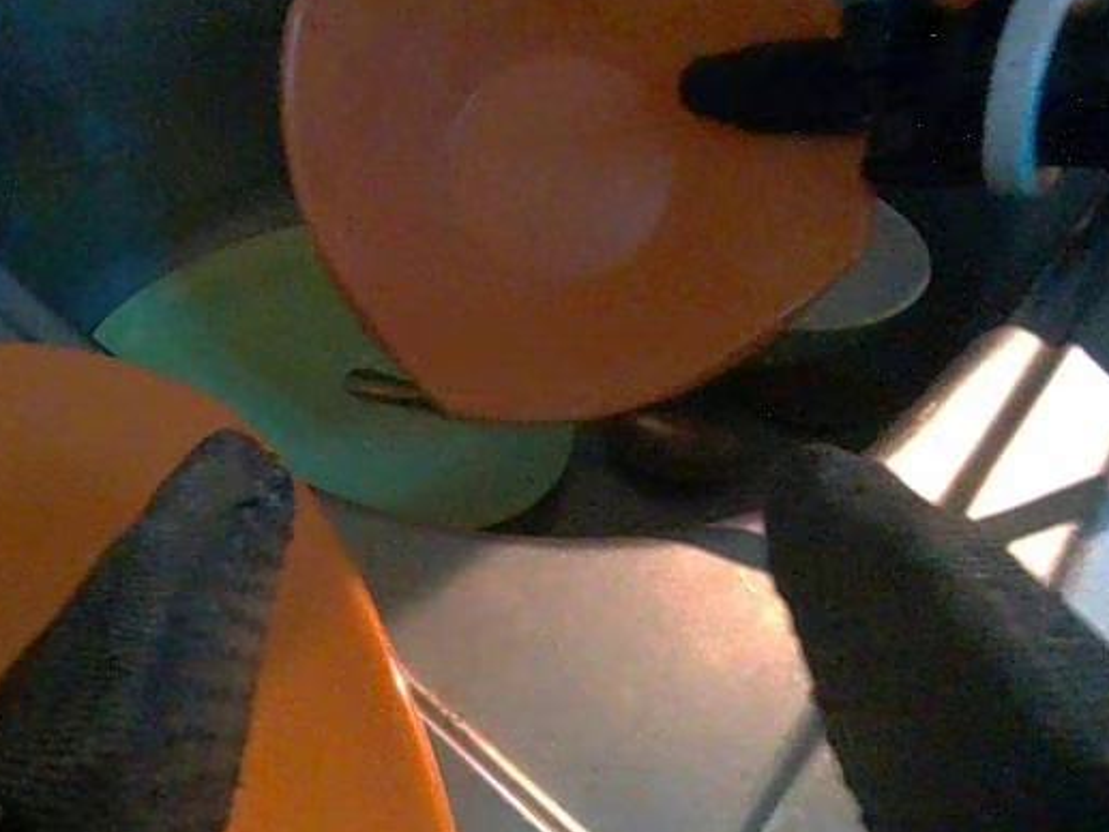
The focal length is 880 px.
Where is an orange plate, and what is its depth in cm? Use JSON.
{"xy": [563, 247], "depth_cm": 32.9}
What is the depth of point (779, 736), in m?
0.15
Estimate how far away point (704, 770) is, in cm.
14.2
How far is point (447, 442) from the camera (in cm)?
35.5
